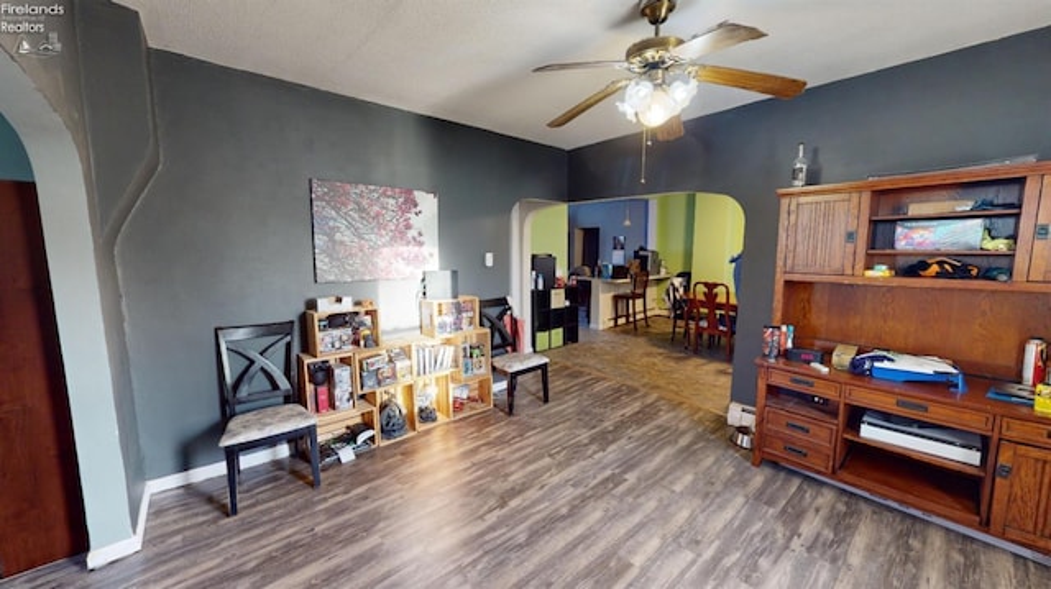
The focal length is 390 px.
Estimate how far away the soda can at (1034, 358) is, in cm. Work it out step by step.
Endpoints: (1036, 337), (1032, 386)
Real size ≈ 26.0 cm
Size in the image = sqrt((1036 - 1032)^2 + (386 - 337)^2) = 49 px
Distance = focal length * real size / size in the image = 390 * 26.0 / 49 = 206.9 cm
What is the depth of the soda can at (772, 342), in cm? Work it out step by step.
Endpoints: (772, 325), (771, 360)
Real size ≈ 24.7 cm
Size in the image = sqrt((772 - 771)^2 + (360 - 325)^2) = 35 px
Distance = focal length * real size / size in the image = 390 * 24.7 / 35 = 275.2 cm
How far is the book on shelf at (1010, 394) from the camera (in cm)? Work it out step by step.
Endpoints: (987, 390), (1034, 399)
Real size ≈ 24.6 cm
Size in the image = sqrt((1034 - 987)^2 + (399 - 390)^2) = 48 px
Distance = focal length * real size / size in the image = 390 * 24.6 / 48 = 199.9 cm
